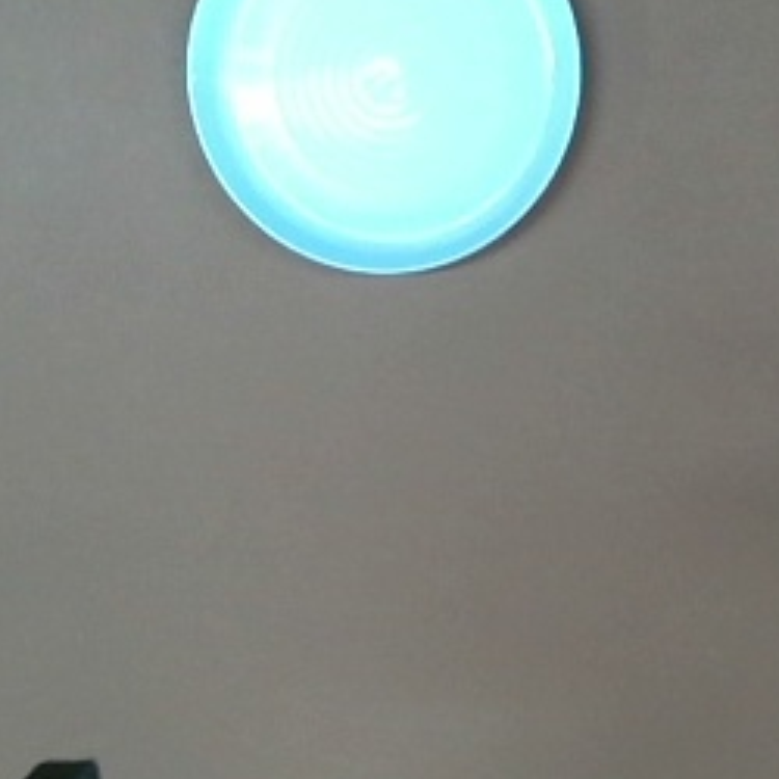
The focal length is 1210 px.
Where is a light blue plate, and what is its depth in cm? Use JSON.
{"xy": [381, 60], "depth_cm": 57.6}
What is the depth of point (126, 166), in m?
0.596
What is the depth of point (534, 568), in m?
0.619
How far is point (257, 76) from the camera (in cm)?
57.9
